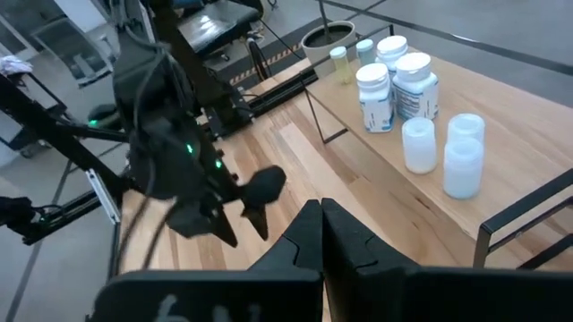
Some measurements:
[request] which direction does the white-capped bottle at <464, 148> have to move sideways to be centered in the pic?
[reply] left
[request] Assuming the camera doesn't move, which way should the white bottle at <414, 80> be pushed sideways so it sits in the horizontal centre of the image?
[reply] left
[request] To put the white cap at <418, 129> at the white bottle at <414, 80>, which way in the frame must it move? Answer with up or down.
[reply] up
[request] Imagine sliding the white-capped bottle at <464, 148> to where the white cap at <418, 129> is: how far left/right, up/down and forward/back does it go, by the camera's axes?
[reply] left: 2.7 cm, up: 2.2 cm, forward: 3.6 cm
